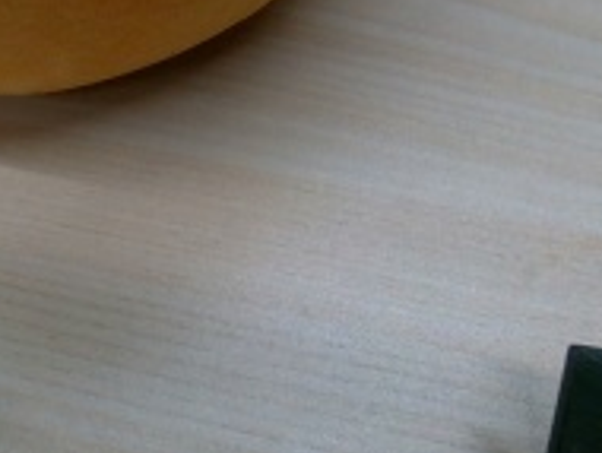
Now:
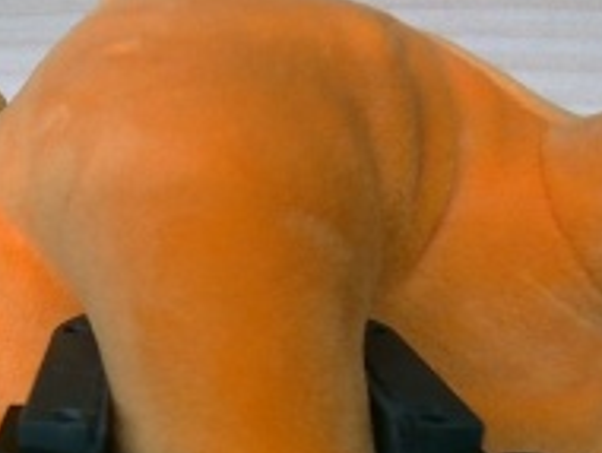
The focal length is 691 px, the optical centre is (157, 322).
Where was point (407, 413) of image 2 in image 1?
out of view
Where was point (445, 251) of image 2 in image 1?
out of view
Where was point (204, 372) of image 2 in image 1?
out of view
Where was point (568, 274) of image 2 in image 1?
out of view
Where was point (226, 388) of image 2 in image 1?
out of view
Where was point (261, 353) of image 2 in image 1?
out of view
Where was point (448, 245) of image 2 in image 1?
out of view
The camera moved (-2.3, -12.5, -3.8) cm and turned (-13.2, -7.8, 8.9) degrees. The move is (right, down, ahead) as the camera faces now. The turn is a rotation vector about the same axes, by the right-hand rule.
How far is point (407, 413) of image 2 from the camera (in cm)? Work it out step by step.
Same point in image 1: out of view, so can't triangulate
Estimated depth ~ 7.5 cm
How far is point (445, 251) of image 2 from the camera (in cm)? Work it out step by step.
Same point in image 1: out of view, so can't triangulate
Estimated depth ~ 11.1 cm
